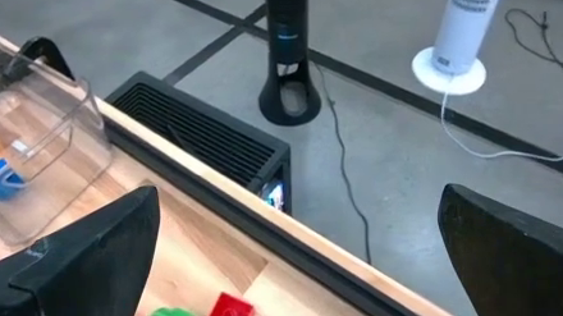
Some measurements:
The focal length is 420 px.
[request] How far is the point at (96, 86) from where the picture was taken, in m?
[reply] 1.793
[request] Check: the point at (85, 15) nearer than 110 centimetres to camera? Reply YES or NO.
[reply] NO
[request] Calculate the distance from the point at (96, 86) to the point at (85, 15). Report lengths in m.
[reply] 0.593
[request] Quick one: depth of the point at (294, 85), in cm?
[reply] 158.7
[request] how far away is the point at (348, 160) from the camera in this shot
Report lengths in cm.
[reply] 151.1
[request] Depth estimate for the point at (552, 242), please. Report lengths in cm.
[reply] 7.6
